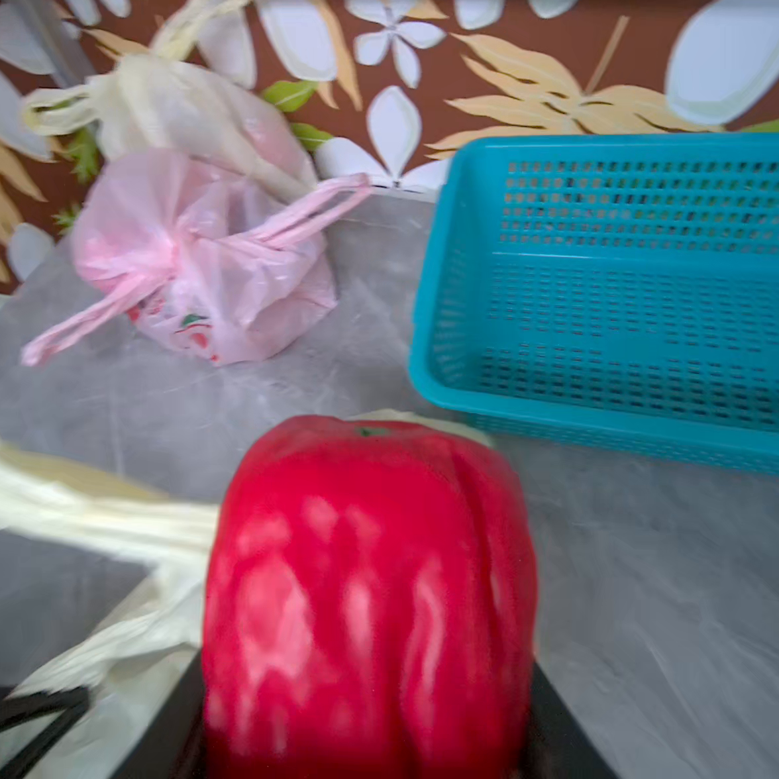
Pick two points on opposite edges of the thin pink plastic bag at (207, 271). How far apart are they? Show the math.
Actual size ~ 25.5 cm
Opposite edges: (73, 254), (334, 288)
Size in pixels = sqrt((334 - 73)**2 + (288 - 254)**2) = 263 px
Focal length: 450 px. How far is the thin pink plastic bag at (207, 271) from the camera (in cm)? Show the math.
Depth = focal length * actual size / size in pixels = 450 * 25.5 / 263 = 43.6 cm
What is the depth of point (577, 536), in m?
0.334
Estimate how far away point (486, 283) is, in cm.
45.6
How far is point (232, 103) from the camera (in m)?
0.491
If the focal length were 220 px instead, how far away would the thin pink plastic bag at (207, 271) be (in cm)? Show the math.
Depth = focal length * actual size / size in pixels = 220 * 25.5 / 263 = 21.3 cm
